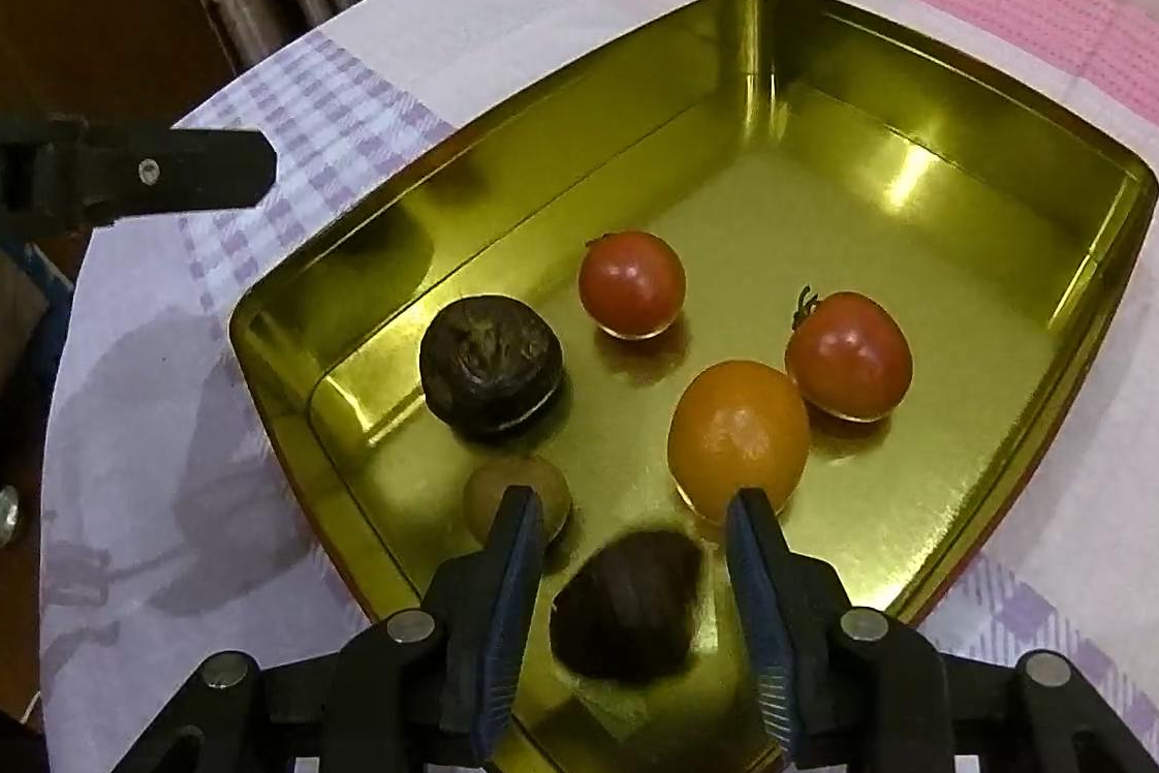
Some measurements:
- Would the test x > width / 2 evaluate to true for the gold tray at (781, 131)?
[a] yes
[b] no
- [a] yes
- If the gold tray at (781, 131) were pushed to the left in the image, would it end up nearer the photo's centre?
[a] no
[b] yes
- [b] yes
